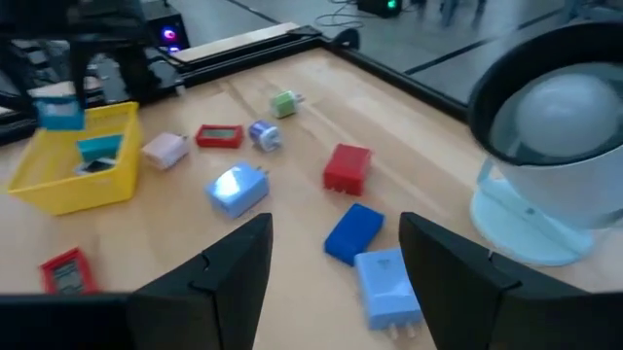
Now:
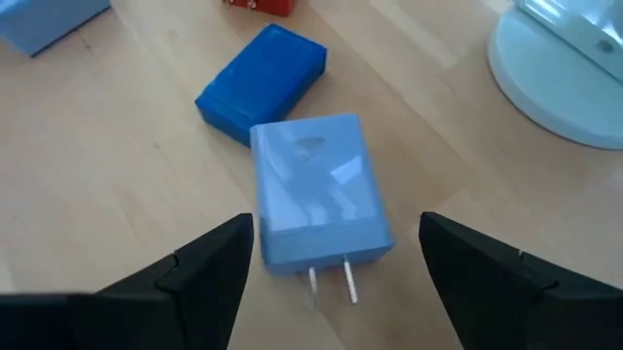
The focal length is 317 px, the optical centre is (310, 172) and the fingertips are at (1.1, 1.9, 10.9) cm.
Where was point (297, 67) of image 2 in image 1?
[371, 225]
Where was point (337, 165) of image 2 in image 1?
[396, 272]
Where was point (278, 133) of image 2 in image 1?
[368, 258]
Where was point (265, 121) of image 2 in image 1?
[359, 251]
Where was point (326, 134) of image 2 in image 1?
[390, 258]
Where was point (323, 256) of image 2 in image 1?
[395, 312]
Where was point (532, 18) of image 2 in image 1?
[491, 196]
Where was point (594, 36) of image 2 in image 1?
[524, 206]
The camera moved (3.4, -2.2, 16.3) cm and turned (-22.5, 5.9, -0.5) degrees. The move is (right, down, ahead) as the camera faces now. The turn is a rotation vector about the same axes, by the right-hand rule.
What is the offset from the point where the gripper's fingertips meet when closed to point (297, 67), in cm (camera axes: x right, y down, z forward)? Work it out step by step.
Same point in image 1: (371, 225)
Lens distortion: small
Corrected for the turn = (371, 225) rotated by (22.5, -5.9, 0.5) degrees = (338, 99)
Parallax in x = 338 − 297 = 41 px
Pixels from centre = 338 − 310 = 28 px
Depth = (focal length × move right − pixels from centre × move ahead) / parallax = (317 × 3.4 − 28 × 16.3) / 41 = (1077.8 − 456.4) / 41 = 621.4 / 41 = 15.2 cm
Right of the camera = (x − centre x) × depth / focal length = (297 − 310) × 15.2 / 317 = -0.6 cm
Down from the camera = (y − centre y) × depth / focal length = (67 − 172) × 15.2 / 317 = -5.0 cm
From the fingertips = (right, down, depth) − fingertips = (-0.6, -5.0, 15.2) − (1.1, 1.9, 10.9) = (-1.7, -6.9, 4.3) cm
Would closing now pinch that exact spot? no
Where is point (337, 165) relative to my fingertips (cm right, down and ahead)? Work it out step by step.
Same point in image 1: (396, 272)
Lens distortion: small, but there's too little parallax to triangulate reliably
Estimated depth ≈ 11.8 cm
Right of the camera = (x − centre x) × depth / focal length = (337 − 310) × 11.8 / 317 = 1.0 cm
Down from the camera = (y − centre y) × depth / focal length = (165 − 172) × 11.8 / 317 = -0.3 cm
From the fingertips = (right, down, depth) − fingertips = (1.0, -0.3, 11.8) − (1.1, 1.9, 10.9) = (-0.1, -2.2, 0.9) cm
Would closing now pinch that exact spot? no
